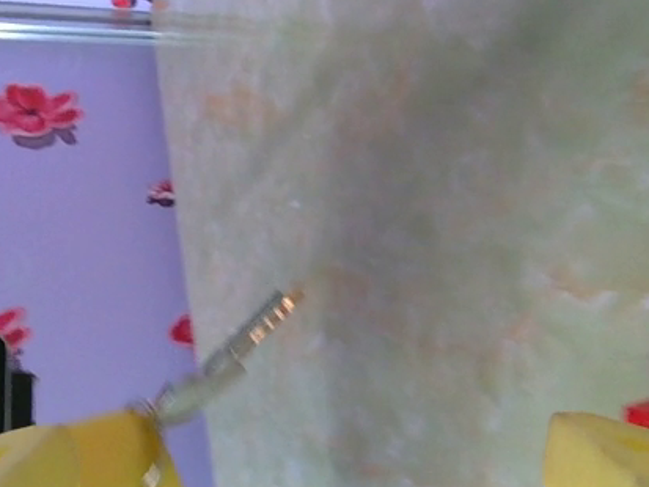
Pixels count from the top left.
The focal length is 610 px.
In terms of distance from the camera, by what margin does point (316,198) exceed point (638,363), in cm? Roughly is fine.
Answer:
approx. 18 centimeters
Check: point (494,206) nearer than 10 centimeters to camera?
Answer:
no
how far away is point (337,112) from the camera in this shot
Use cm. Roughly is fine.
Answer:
approx. 33 centimeters
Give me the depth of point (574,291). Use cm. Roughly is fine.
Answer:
approx. 20 centimeters
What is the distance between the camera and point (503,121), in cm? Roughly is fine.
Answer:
approx. 22 centimeters
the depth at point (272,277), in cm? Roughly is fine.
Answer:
approx. 43 centimeters
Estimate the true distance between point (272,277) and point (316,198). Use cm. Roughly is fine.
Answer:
approx. 9 centimeters
